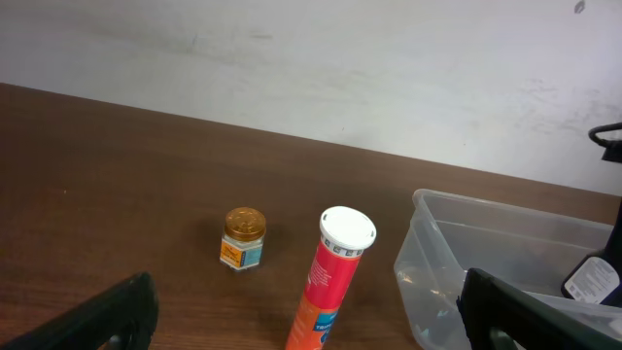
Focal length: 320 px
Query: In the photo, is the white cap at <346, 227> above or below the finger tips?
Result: above
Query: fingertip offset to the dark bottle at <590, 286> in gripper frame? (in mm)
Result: 305 to the right, 186 down, 183 forward
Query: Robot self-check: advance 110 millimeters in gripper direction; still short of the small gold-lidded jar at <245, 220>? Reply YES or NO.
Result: YES
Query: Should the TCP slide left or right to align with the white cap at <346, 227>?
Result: right
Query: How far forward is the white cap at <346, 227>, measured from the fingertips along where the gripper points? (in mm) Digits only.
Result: 79
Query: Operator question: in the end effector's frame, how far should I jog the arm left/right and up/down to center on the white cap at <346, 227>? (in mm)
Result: 21 to the right, 34 down
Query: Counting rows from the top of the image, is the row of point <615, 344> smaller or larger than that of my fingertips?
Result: larger
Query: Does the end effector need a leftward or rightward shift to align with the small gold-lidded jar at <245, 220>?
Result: left
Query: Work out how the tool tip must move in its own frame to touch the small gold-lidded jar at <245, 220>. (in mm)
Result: 62 to the left, 98 down, 180 forward
